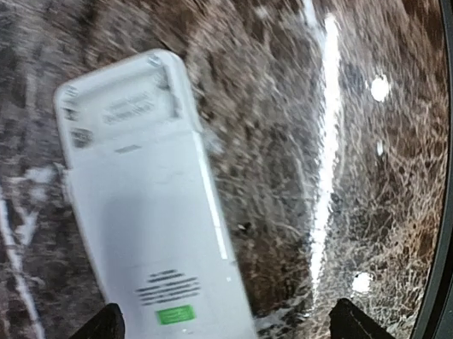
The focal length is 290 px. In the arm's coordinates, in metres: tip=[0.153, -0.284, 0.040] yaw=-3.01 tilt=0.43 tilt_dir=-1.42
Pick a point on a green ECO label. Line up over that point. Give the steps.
Green ECO label: at (179, 314)
Going straight down, the gripper lands at: (228, 308)
Error right in the picture: about -0.019 m
Error up in the picture: about -0.003 m
Picture right, in the arm's axes = (cos(yaw), sin(yaw)) = (cos(-3.01), sin(-3.01)) = (-0.991, -0.131)
Picture up, in the arm's axes = (-sin(yaw), cos(yaw)) = (0.131, -0.991)
Move = error right * picture right + error up * picture up = -0.019 * (-0.991, -0.131) + (-0.003) * (0.131, -0.991) = (0.018, 0.005) m
Target = tip + move = (0.153, -0.284) + (0.018, 0.005) = (0.171, -0.279) m
Distance to move = sqrt(0.018^2 + 0.005^2) = 0.019 m
Lined up before moving (within 0.02 m)? 0.019 < 0.02, so yes
